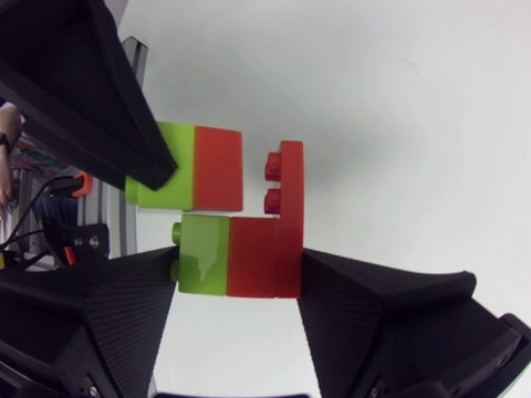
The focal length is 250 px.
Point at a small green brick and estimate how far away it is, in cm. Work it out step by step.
Location: (199, 272)
Endpoints: (179, 253), (227, 255)
Size in pixels = √((227 - 179)² + (255 - 253)²) = 48 px
Physical size ≈ 2.2 cm
Distance = focal length · physical size / size in pixels = 250 · 2.2 / 48 = 11.5 cm
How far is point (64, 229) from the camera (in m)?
0.274
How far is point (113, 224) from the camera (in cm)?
24.3
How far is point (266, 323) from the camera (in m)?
0.186
